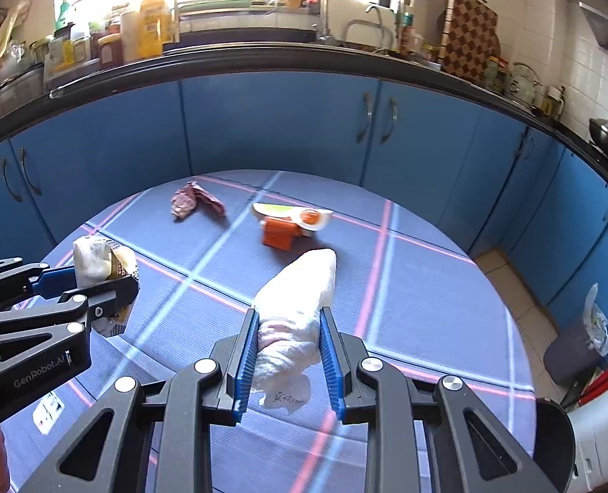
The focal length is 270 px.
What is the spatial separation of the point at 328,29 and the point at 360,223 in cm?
78.0

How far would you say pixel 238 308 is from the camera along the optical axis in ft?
0.732

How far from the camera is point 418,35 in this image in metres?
0.772

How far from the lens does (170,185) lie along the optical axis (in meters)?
0.348

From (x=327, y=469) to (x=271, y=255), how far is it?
0.668ft

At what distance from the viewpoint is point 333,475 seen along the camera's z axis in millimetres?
131

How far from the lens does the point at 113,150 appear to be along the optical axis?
0.363m

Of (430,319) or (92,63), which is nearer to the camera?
(430,319)

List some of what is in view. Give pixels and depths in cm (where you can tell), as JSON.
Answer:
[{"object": "pink crumpled wrapper", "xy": [184, 202], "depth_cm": 30.1}, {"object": "bag", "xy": [598, 323]}, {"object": "orange carton", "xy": [288, 224], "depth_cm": 25.3}, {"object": "crumpled white tissue", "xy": [293, 313], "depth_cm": 11.4}, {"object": "cluttered countertop", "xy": [158, 39], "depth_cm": 48.0}]

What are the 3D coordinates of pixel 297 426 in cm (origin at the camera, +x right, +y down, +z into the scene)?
(-0.3, 12.6, 15.7)

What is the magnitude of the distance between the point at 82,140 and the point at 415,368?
0.575 meters

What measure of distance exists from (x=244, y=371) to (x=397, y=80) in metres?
0.583

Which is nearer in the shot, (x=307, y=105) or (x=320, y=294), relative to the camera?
(x=320, y=294)

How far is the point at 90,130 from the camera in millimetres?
318

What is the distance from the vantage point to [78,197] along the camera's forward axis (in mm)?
387

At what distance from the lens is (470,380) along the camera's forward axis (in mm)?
184

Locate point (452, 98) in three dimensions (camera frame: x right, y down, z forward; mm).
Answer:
(374, -364, 515)

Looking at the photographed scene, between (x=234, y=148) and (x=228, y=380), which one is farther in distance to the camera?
(x=234, y=148)
